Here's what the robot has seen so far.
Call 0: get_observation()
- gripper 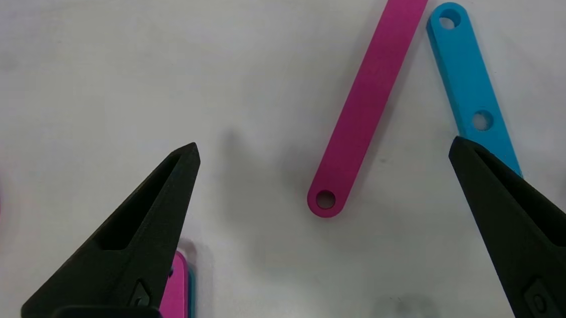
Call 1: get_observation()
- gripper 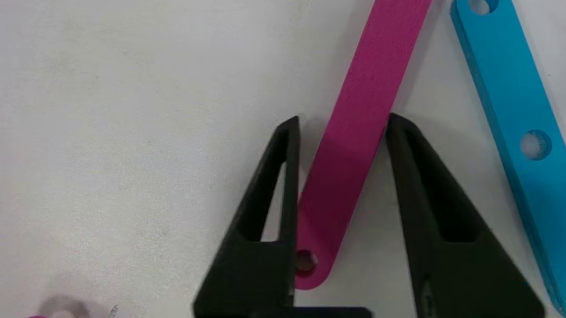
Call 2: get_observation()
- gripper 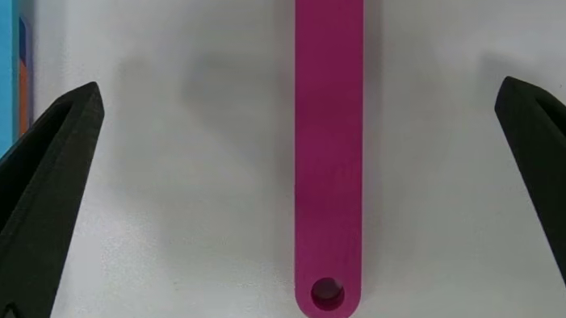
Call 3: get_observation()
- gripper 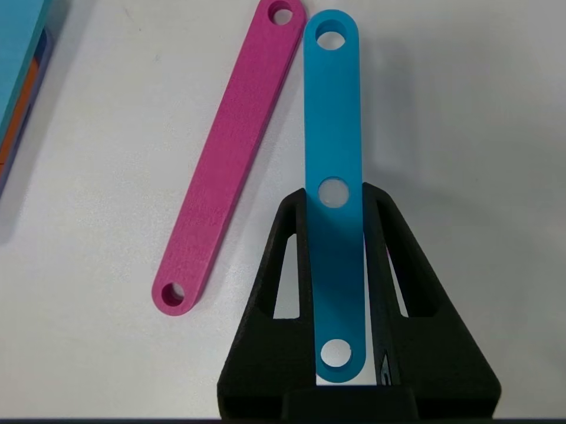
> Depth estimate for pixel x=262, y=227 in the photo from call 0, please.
Around 15.8 cm
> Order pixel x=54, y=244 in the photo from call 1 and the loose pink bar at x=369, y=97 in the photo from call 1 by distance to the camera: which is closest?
The loose pink bar at x=369, y=97 in the photo from call 1
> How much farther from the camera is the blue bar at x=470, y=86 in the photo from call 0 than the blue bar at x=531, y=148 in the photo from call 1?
3.3 cm
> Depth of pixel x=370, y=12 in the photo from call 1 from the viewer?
Around 11.5 cm
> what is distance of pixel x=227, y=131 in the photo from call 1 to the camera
Around 12.8 cm
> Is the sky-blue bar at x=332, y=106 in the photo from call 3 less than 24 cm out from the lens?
Yes
